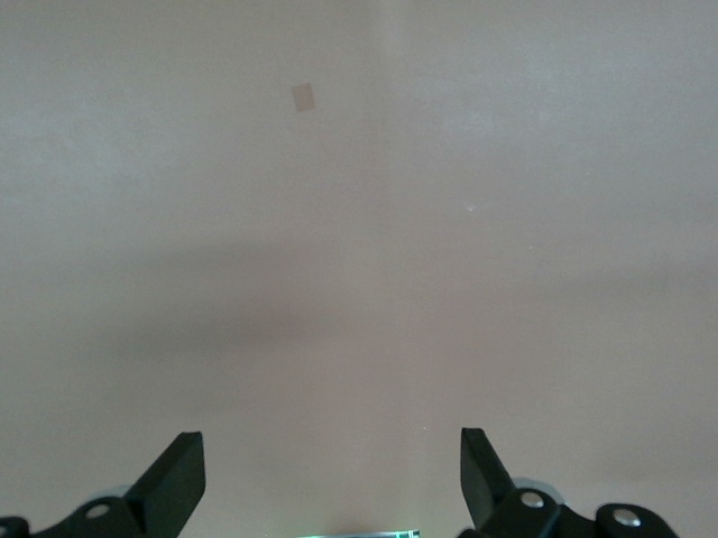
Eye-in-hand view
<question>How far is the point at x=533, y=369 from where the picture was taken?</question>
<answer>About 60.3 cm.</answer>
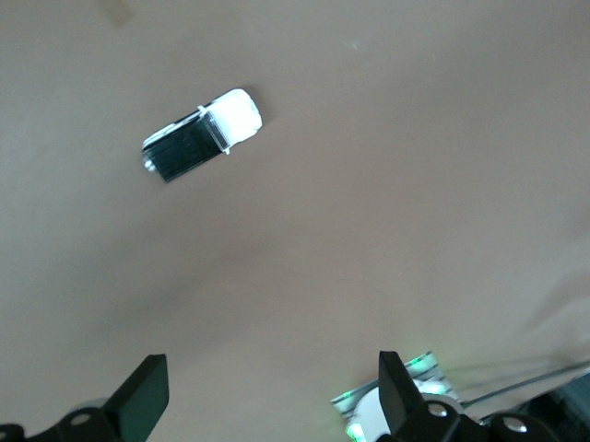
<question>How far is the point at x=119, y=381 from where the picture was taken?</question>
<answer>About 54.5 cm.</answer>
